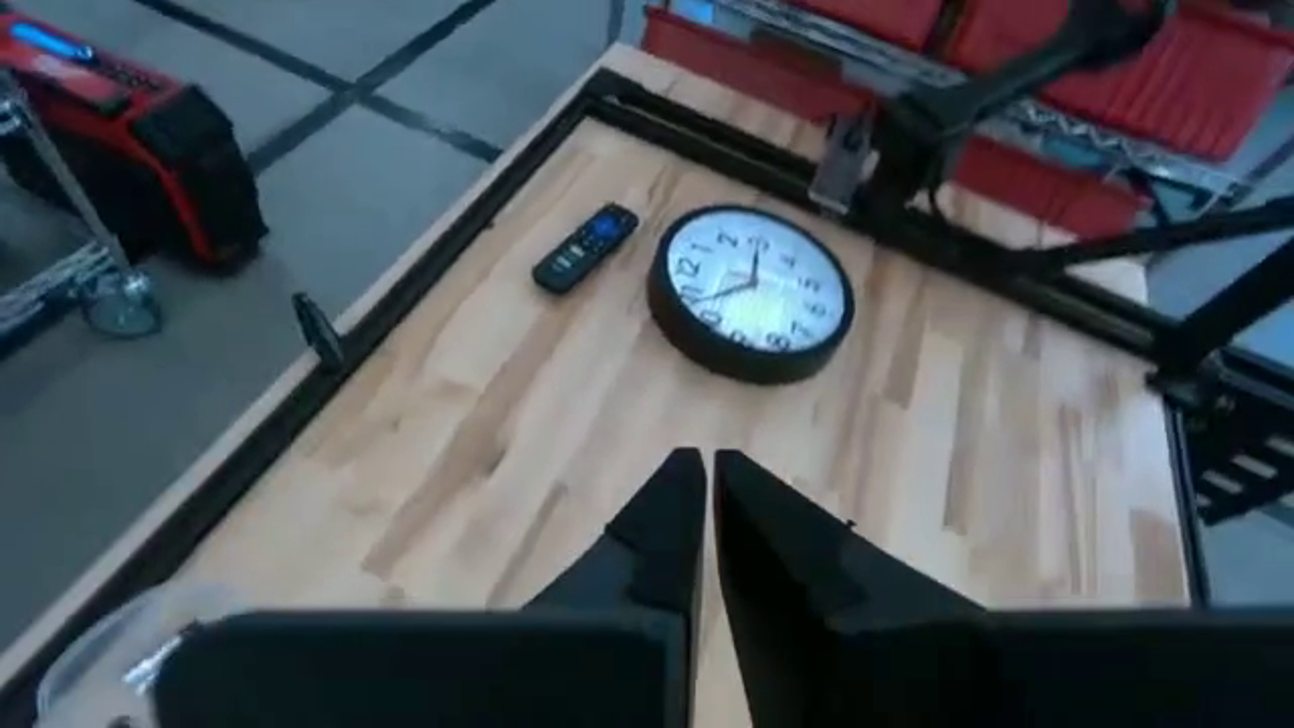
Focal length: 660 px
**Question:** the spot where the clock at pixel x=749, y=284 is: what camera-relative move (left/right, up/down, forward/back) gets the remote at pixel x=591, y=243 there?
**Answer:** Right by 0.172 meters, then down by 0.047 meters, then back by 0.019 meters

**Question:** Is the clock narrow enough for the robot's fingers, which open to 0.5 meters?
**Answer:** Yes

